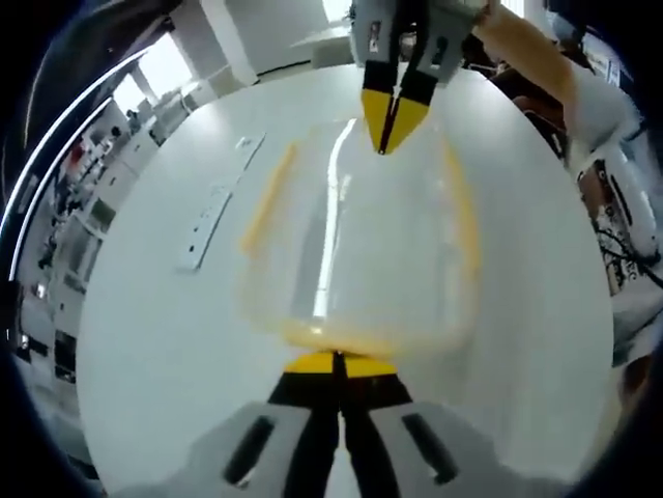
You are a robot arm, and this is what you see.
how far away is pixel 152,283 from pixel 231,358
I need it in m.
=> 0.201
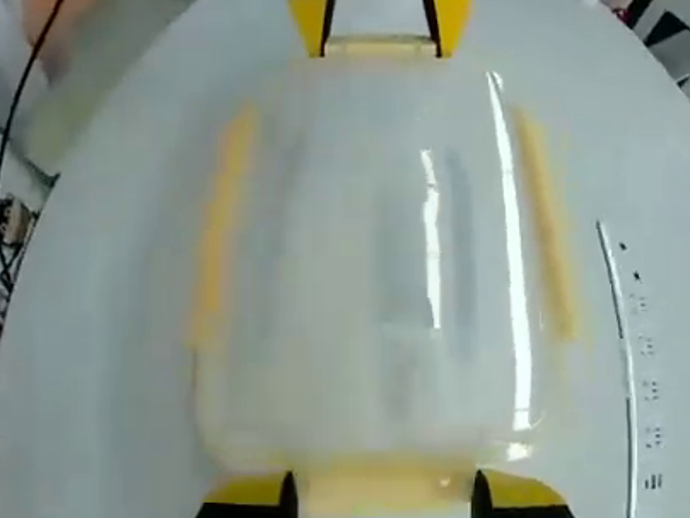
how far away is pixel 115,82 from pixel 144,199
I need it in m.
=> 0.261
